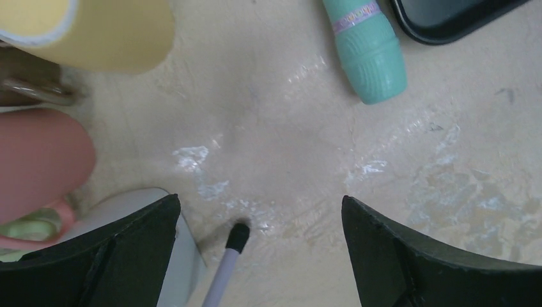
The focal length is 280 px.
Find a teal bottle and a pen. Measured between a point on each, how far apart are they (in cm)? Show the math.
Teal bottle: pixel (369, 52), depth ≈ 19.7 cm
Pen: pixel (231, 254), depth ≈ 25.5 cm
Offset in the image plane ≈ 19.9 cm
Depth offset = 25.5 − 19.7 = 5.8 cm
Total distance = √(offset in the image plane² + depth offset²) = √(19.9² + 5.8²) = 20.7 cm
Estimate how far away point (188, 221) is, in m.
0.278
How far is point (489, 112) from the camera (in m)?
0.253
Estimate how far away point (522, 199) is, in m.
0.279
